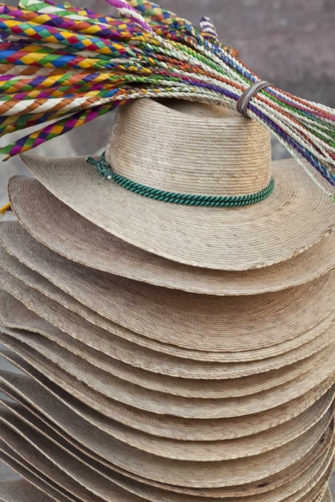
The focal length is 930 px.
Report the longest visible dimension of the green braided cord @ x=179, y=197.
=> around 19.8 centimeters
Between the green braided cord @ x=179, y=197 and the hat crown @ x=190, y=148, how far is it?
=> Around 5.3 centimeters, point to point.
